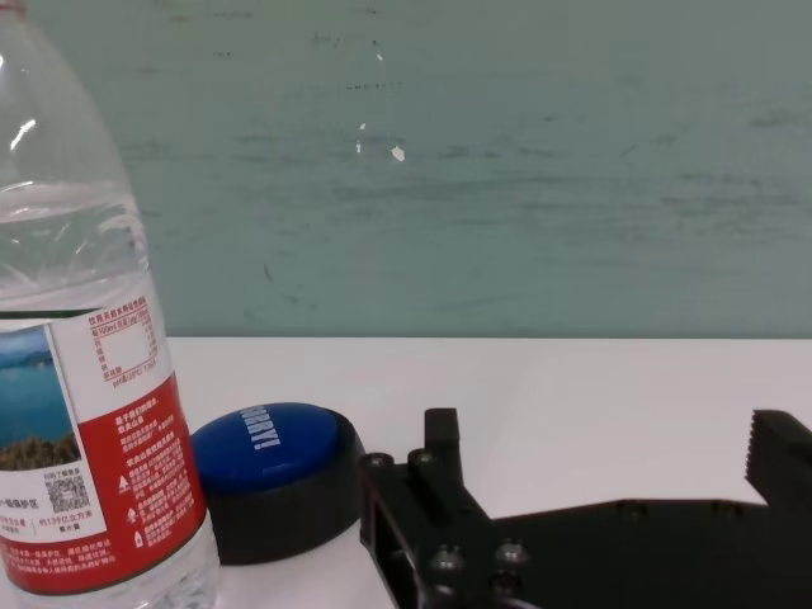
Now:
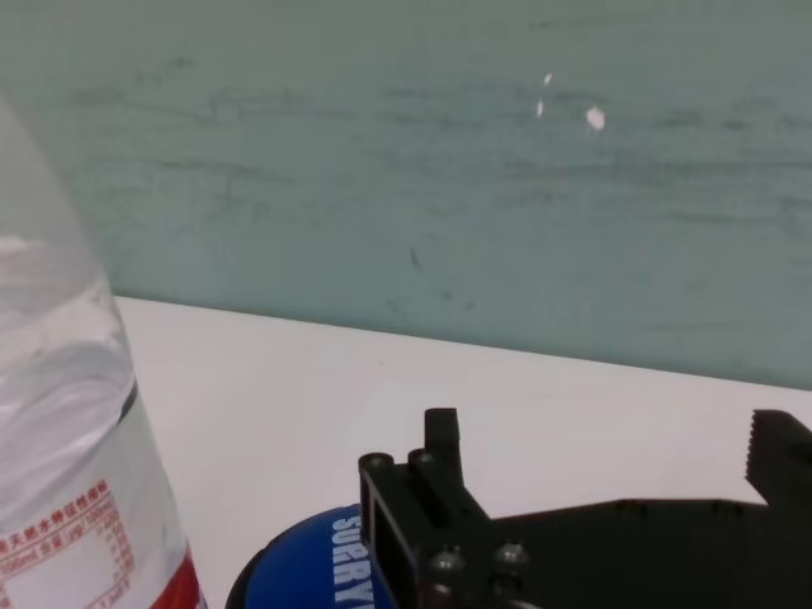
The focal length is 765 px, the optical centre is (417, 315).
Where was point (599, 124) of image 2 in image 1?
[401, 159]
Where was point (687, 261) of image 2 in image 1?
[470, 254]
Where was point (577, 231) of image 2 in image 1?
[392, 238]
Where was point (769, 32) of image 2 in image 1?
[505, 92]
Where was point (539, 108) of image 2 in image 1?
[358, 148]
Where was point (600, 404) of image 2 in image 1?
[419, 361]
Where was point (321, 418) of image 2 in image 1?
[200, 394]
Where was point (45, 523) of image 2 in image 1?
[114, 310]
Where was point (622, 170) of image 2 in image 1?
[420, 191]
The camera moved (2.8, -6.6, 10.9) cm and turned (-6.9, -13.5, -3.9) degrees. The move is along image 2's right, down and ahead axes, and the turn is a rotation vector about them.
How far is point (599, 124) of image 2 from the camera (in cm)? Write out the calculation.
Match in image 1: (401, 159)
Lens distortion: small
With the camera's turn undone = (401, 159) rotated by (6.9, 13.5, 3.9) degrees = (601, 60)
Parallax in y = 60 - 124 = -64 px
Pixels from centre = 60 - 315 = -255 px
Depth = (focal length * move down - pixels from centre * move ahead) / parallax = (765 * (-6.6) - (-255) * 10.9) / (-64) = (-5049 - (-2779.5)) / (-64) = -2269.5 / (-64) = 35.5 cm
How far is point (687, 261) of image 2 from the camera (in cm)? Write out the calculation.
Match in image 1: (470, 254)
Lens distortion: small
With the camera's turn undone = (470, 254) rotated by (6.9, 13.5, 3.9) degrees = (668, 165)
Parallax in y = 165 - 261 = -96 px
Pixels from centre = 165 - 315 = -150 px
Depth = (focal length * move down - pixels from centre * move ahead) / parallax = (765 * (-6.6) - (-150) * 10.9) / (-96) = (-5049 - (-1635)) / (-96) = -3414 / (-96) = 35.6 cm
